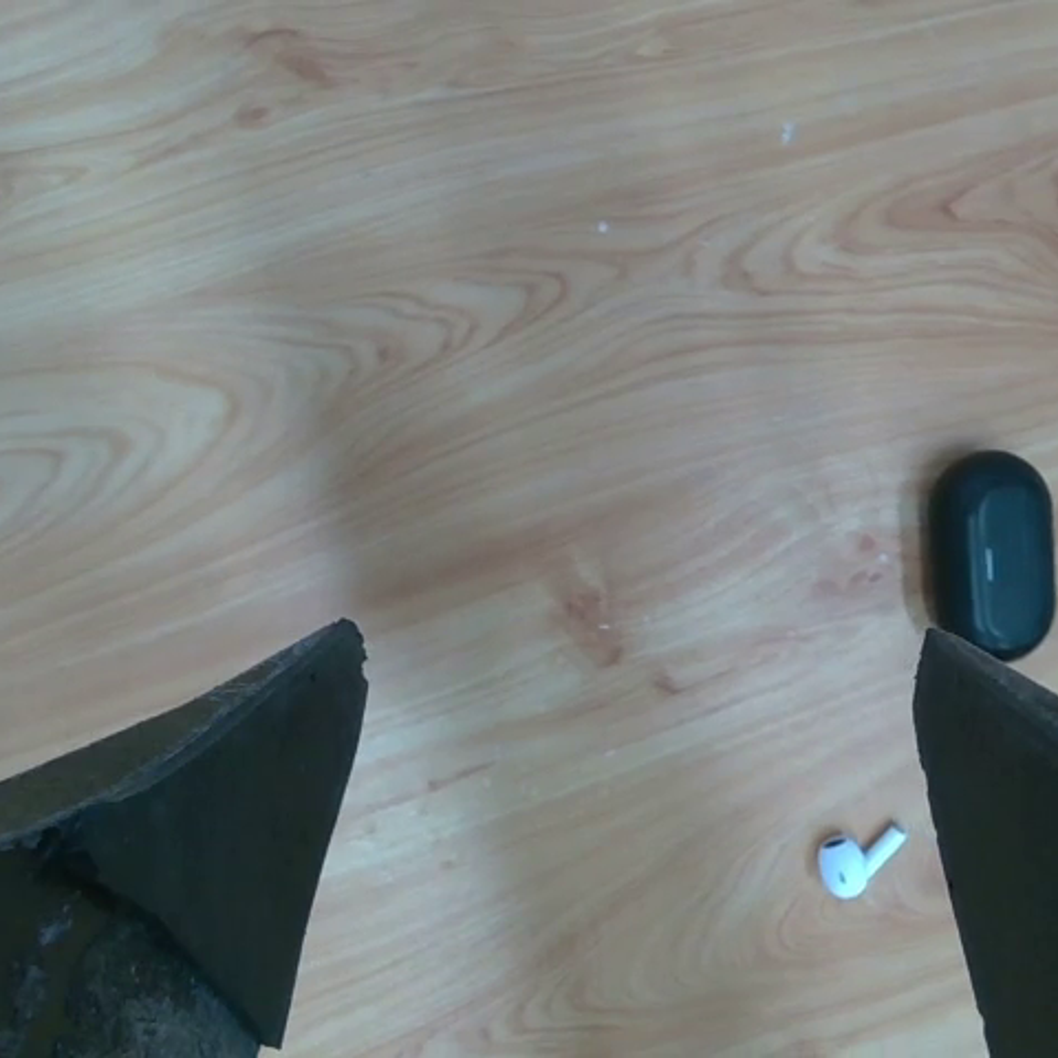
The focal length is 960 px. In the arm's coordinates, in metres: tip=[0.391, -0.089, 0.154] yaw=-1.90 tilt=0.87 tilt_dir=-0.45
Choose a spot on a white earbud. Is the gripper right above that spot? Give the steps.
White earbud: at (845, 865)
Going straight down, the gripper lands at: (567, 582)
Offset right in the picture ≈ 0.090 m
Offset up in the picture ≈ -0.090 m
Picture right, in the arm's axes = (cos(yaw), sin(yaw)) = (cos(-1.90), sin(-1.90)) = (-0.323, -0.946)
Picture up, in the arm's axes = (-sin(yaw), cos(yaw)) = (0.946, -0.323)
Move = offset right × picture right + offset up × picture up = 0.090 × (-0.323, -0.946) + (-0.090) × (0.946, -0.323) = (-0.114, -0.056) m
Target = tip + move = (0.391, -0.089) + (-0.114, -0.056) = (0.277, -0.145) m
Length of the move = √((-0.114)² + (-0.056)²) = 0.127 m
Lined up (within 0.02 m)? 0.127 ≥ 0.02, so no
